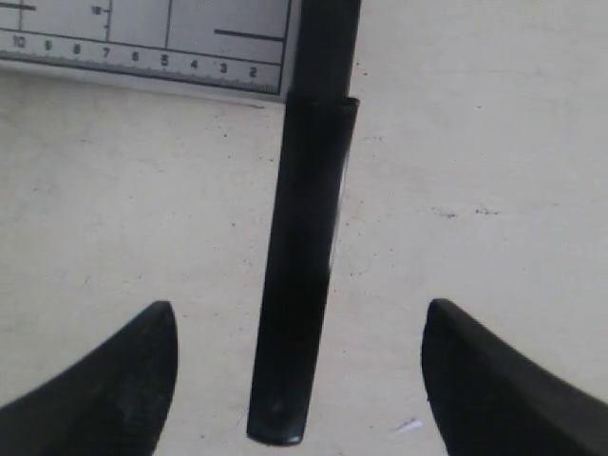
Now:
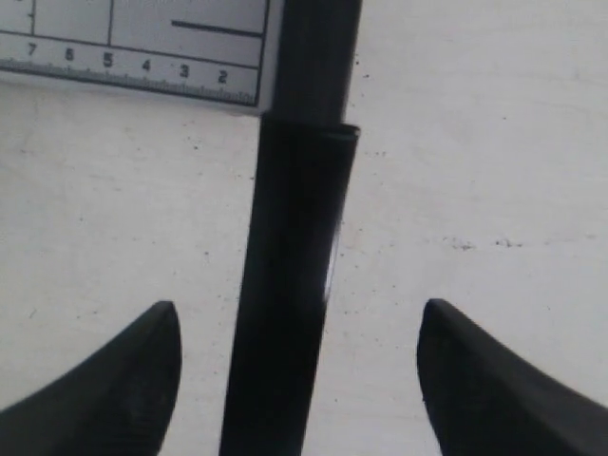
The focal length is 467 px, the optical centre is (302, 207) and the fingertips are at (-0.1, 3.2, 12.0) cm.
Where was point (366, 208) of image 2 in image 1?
[366, 184]
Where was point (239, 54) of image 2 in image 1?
[266, 54]
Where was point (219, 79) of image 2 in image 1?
[250, 74]
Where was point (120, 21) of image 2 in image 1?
[175, 31]
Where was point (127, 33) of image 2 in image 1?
[181, 40]
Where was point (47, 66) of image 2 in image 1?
[118, 66]
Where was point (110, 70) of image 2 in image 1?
[166, 68]
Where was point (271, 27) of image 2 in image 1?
[291, 30]
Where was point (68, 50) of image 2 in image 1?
[135, 53]
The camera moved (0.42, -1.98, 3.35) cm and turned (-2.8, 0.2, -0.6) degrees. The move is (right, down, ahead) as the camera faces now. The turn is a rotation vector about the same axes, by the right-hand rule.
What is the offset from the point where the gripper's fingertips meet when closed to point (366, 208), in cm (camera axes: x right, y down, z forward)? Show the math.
In image 1: (366, 184)
Lens distortion: small
Corrected for the turn = (366, 184) rotated by (2.8, -0.2, 0.6) degrees = (365, 162)
Shift in y = 162 - 208 = -46 px
Pixels from centre = 162 - 207 = -45 px
Depth = (focal length · move down - pixels from centre · move ahead) / shift = (467 · (-1.98) - (-45) · 3.35) / (-46) = (-924.66 - (-150.75)) / (-46) = -773.91 / (-46) = 16.8 cm
Right of the camera = (x - centre x) · depth / focal length = (366 - 302) · 16.8 / 467 = 2.3 cm
Down from the camera = (y - centre y) · depth / focal length = (208 - 207) · 16.8 / 467 = 0.0 cm
From the fingertips = (right, down, depth) - fingertips = (2.3, 0.0, 16.8) - (-0.1, 3.2, 12.0) = (2.4, -3.2, 4.8) cm
Is that point where the fingertips would close? no
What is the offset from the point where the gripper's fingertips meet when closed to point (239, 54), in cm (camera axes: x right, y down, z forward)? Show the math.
In image 1: (266, 54)
Lens distortion: small
Corrected for the turn = (266, 54) rotated by (2.8, -0.2, 0.6) degrees = (265, 28)
Shift in x = 265 - 239 = 26 px
Pixels from centre = 265 - 302 = -37 px
Depth = (focal length · move right - pixels from centre · move ahead) / shift = (467 · 0.42 - (-37) · 3.35) / 26 = (196.14 - (-123.95)) / 26 = 320.09 / 26 = 12.3 cm
Right of the camera = (x - centre x) · depth / focal length = (239 - 302) · 12.3 / 467 = -1.7 cm
Down from the camera = (y - centre y) · depth / focal length = (54 - 207) · 12.3 / 467 = -4.0 cm
From the fingertips = (right, down, depth) - fingertips = (-1.7, -4.0, 12.3) - (-0.1, 3.2, 12.0) = (-1.6, -7.2, 0.3) cm
Is that point where the fingertips would close? no
